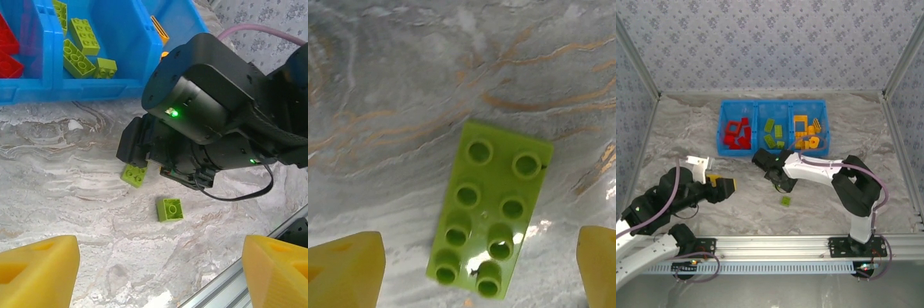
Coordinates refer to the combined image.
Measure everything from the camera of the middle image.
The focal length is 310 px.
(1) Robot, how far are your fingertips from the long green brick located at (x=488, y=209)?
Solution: That's about 1.7 cm.
